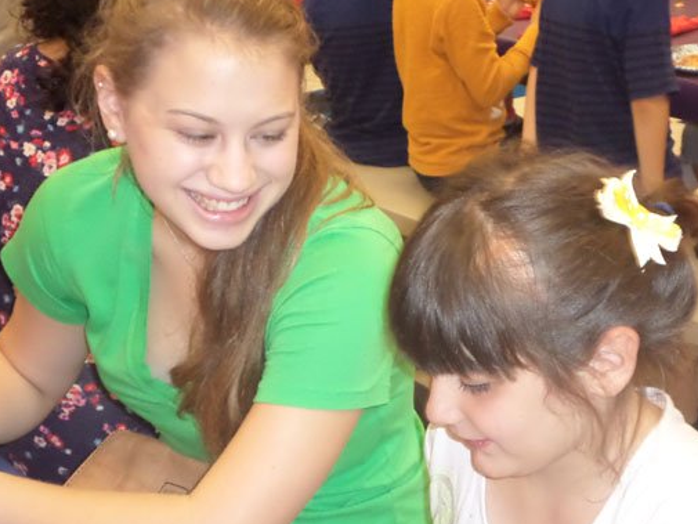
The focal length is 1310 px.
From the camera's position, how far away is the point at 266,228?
150 cm

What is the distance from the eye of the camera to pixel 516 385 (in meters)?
1.20

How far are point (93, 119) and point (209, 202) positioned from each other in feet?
1.80

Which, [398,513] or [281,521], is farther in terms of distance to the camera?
[398,513]

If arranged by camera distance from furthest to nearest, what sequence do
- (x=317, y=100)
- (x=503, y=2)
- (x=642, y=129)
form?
1. (x=317, y=100)
2. (x=503, y=2)
3. (x=642, y=129)

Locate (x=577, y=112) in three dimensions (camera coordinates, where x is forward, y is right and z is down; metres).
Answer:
(2.92, 0.51, -0.33)

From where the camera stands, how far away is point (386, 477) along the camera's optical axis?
1639mm

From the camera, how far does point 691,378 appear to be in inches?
112

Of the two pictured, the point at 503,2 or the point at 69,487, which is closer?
the point at 69,487

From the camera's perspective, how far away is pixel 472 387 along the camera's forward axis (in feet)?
4.02

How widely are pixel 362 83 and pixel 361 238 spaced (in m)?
2.13

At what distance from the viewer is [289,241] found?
1.48 meters

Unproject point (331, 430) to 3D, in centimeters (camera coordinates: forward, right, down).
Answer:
(141, -2, 18)

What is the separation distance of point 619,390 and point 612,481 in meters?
0.10

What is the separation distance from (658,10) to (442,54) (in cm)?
67

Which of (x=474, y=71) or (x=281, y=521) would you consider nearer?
(x=281, y=521)

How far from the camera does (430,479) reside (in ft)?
4.83

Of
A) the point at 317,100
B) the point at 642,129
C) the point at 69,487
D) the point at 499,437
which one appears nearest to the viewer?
the point at 499,437

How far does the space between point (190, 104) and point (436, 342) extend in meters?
0.39

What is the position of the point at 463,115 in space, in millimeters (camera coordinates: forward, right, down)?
(3269, 287, -366)

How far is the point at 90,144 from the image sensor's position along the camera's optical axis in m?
2.02

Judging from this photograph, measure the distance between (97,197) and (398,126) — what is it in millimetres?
1972

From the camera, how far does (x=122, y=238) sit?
1641 mm
